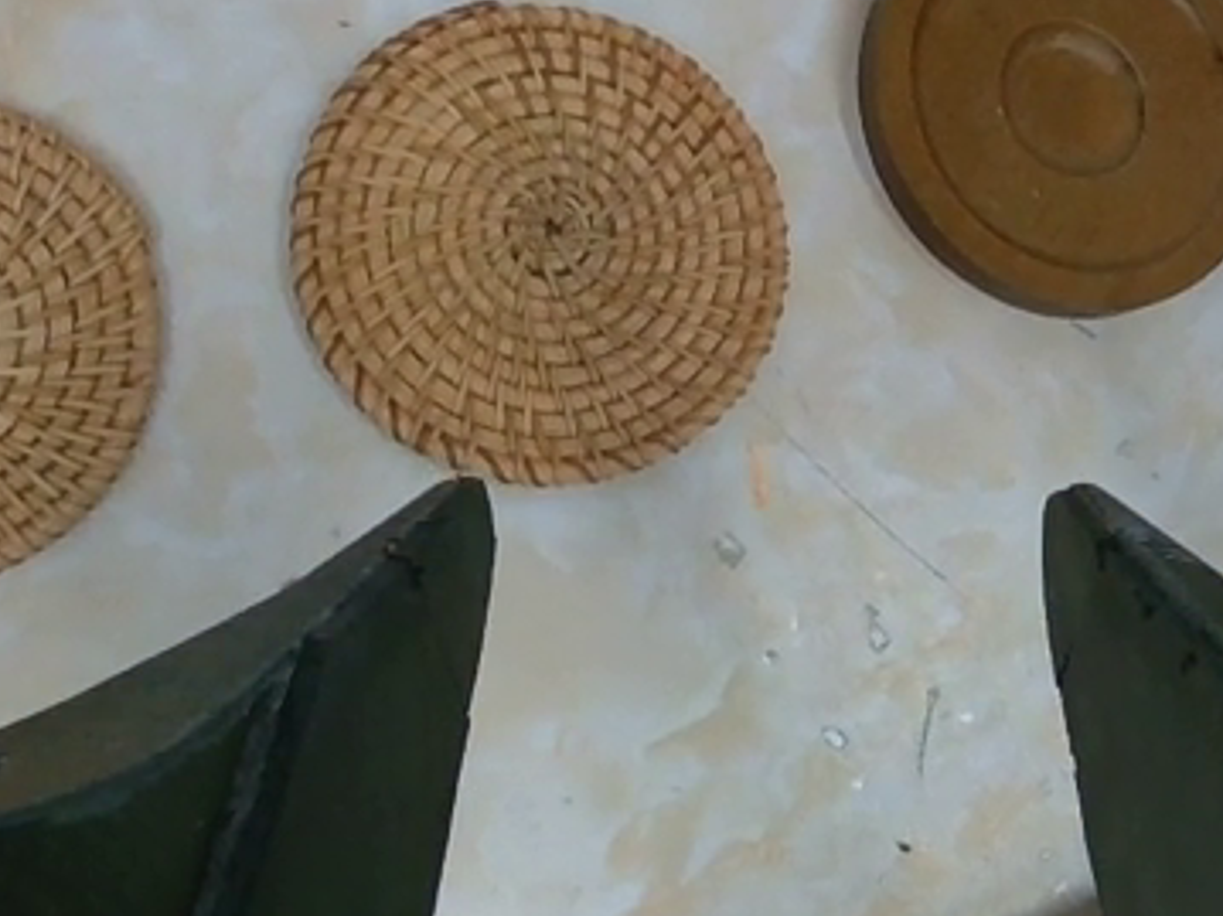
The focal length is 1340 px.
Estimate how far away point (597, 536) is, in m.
0.285
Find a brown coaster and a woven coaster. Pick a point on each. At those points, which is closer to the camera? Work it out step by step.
Brown coaster: at (1064, 93), depth: about 33.2 cm
Woven coaster: at (543, 236), depth: about 28.8 cm
Compare the depths: 28.8 < 33.2
Closer to the camera: woven coaster
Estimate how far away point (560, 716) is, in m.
0.276
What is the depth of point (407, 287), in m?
0.278
